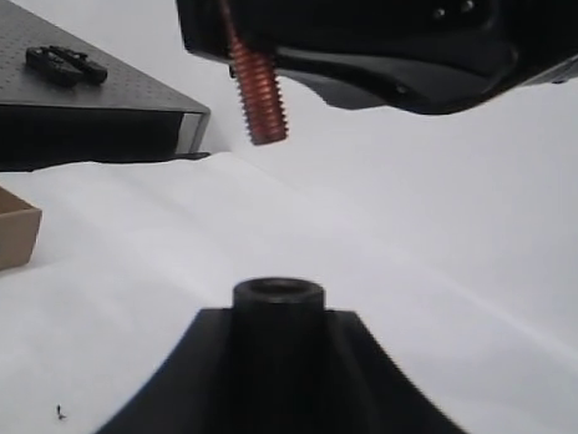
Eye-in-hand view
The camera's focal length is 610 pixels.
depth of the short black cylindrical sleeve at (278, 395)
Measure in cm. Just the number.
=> 10.8
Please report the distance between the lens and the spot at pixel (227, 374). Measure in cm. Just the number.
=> 10.5
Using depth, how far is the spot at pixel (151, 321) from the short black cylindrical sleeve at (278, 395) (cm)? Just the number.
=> 40.0
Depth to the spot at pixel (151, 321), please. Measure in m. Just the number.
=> 0.490
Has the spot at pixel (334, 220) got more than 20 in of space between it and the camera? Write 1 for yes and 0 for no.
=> 1
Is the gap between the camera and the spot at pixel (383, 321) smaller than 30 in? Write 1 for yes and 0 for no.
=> 1
